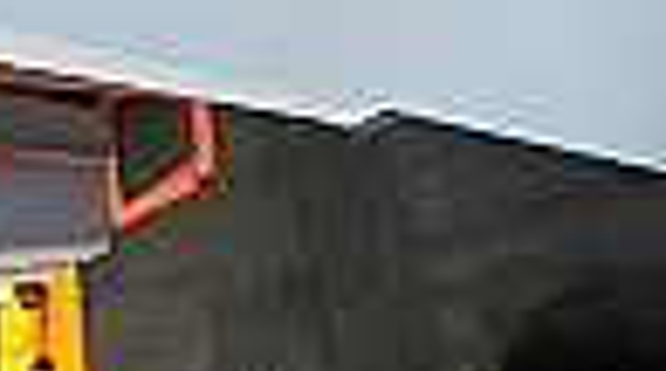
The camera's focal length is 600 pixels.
measured depth of pixel (284,257) (feet)	4.3
pixel (127,257) / pixel (463,195) distance (feet)	3.6
camera depth of pixel (120,216) (feet)	5.7
camera depth of pixel (188,257) (feet)	5.0
pixel (127,257) farther than pixel (271,182) by (feet)	1.3
pixel (353,182) camera range (feet)	3.9
pixel (463,195) z-depth (feet)	3.3
